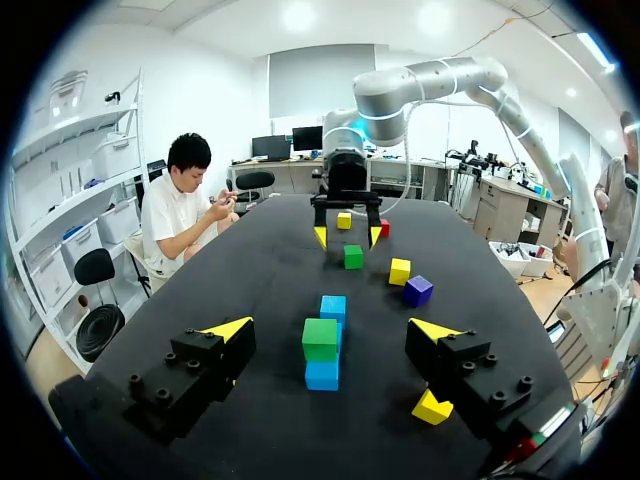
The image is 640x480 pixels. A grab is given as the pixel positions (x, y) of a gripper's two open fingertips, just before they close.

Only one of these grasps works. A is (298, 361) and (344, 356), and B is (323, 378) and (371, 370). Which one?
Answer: A

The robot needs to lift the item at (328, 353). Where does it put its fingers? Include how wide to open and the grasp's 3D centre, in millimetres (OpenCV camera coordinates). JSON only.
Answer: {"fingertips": [[295, 357], [349, 357]], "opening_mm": 53, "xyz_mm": [-8, 111, 184]}

